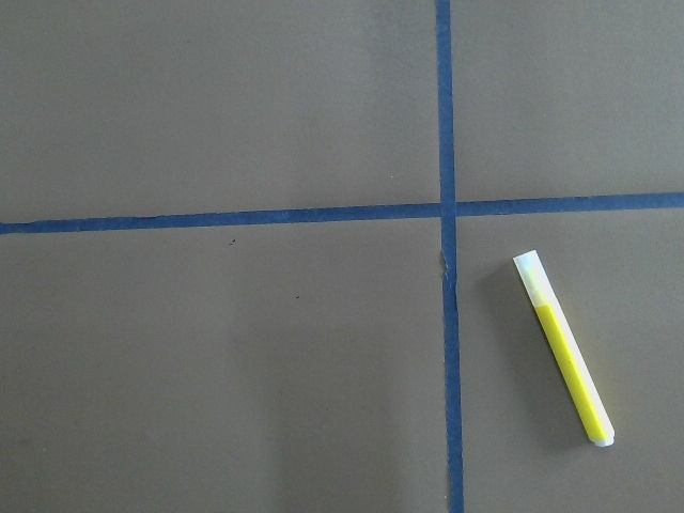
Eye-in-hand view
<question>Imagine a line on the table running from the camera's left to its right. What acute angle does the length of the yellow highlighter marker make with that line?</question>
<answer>69°</answer>
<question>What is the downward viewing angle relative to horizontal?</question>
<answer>81°</answer>
